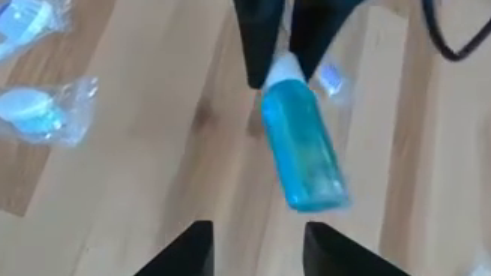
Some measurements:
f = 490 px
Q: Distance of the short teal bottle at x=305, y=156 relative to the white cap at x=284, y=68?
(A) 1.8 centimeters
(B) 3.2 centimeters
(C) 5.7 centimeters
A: (C)
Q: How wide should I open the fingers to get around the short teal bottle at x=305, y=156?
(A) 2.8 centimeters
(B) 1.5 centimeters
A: (A)
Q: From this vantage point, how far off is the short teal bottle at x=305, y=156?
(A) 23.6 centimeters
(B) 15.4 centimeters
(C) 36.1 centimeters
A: (A)
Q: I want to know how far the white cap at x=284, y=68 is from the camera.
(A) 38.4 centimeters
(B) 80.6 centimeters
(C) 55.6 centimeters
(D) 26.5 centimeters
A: (D)
